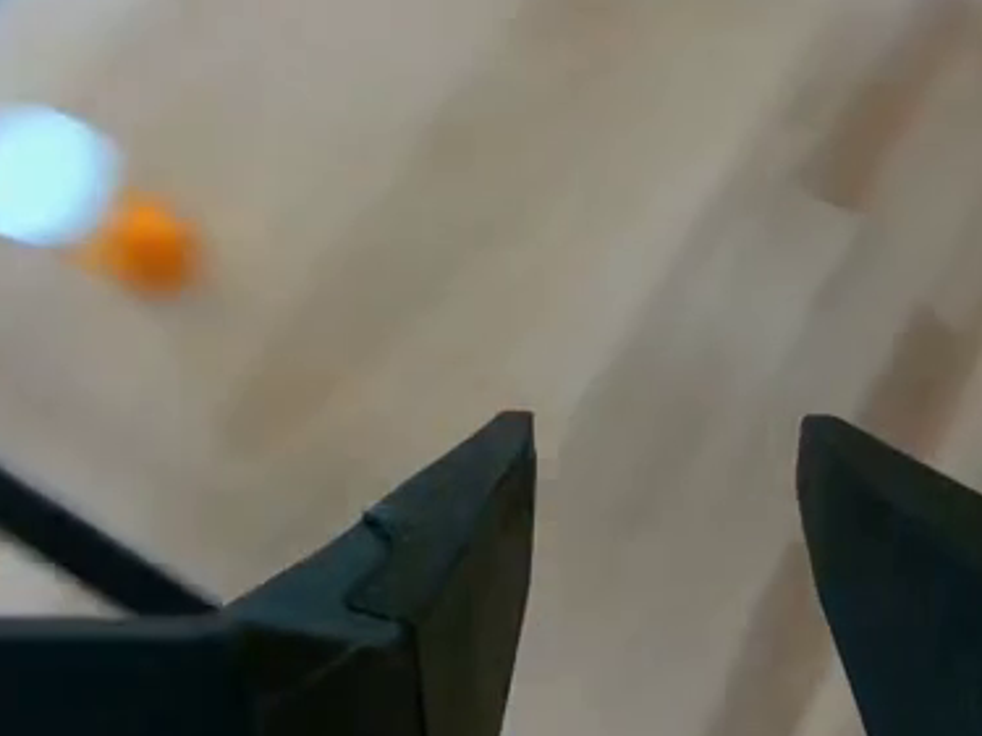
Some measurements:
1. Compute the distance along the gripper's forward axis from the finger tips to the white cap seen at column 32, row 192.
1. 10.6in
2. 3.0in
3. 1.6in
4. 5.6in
2.
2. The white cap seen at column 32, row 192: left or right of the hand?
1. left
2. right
1.
